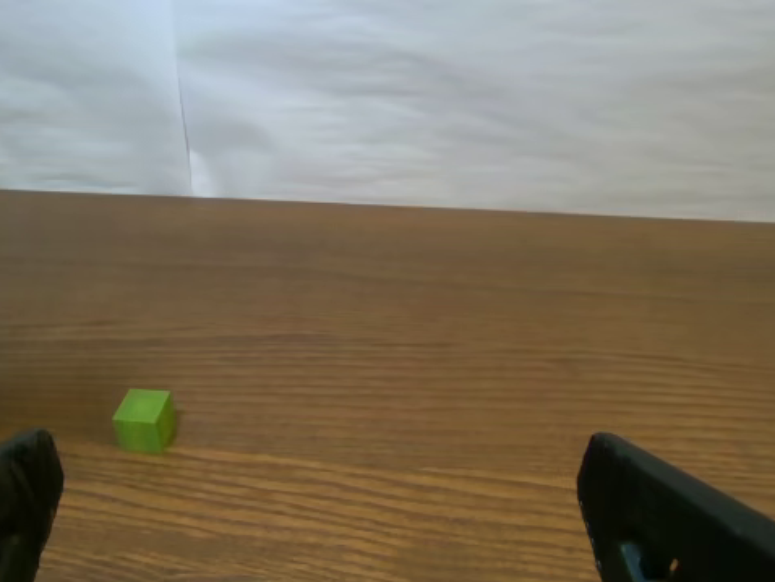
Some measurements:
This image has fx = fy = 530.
> Where would you grab the green cube at pixel x=143, y=420, its left or right side, to pull it out toward the nearest side edge of the image?
left
> Would the green cube at pixel x=143, y=420 be on the left or right hand side of a person looking over the camera's shoulder?
left
